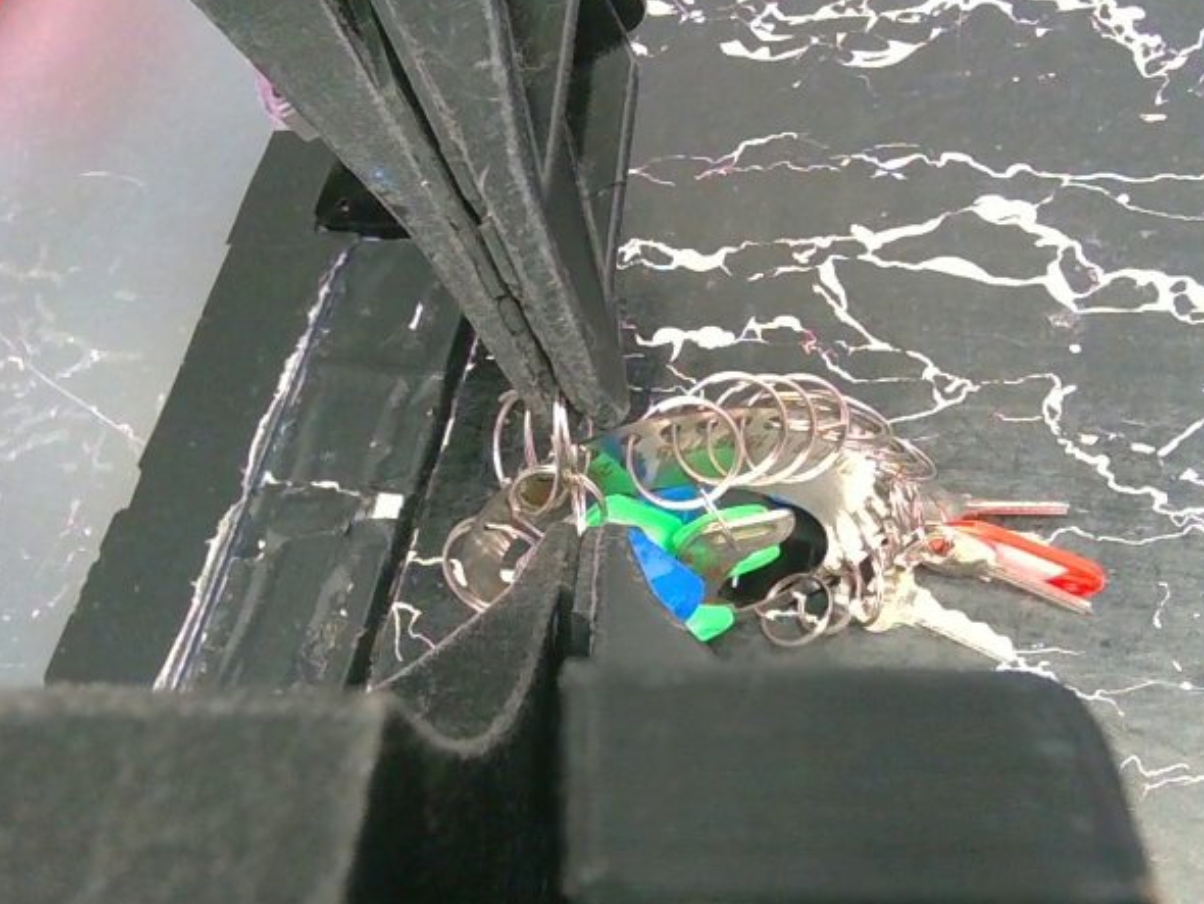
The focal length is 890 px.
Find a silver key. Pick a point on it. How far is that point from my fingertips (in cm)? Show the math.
Where the fingertips would meet: pixel (583, 542), depth ≈ 14.9 cm
Silver key: pixel (962, 556), depth ≈ 25.9 cm
Forward = object depth − fingertip depth = 25.9 − 14.9 = 11.0 cm
Right of the fingertips ≈ 10.5 cm
Down from the fingertips ≈ 1.7 cm
Straight-line distance = √(forward² + right² + down²) = √(11.0² + 10.5² + 1.7²) = 15.3 cm
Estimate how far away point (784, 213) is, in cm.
32.7
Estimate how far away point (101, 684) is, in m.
0.310
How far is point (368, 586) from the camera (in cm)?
30.6
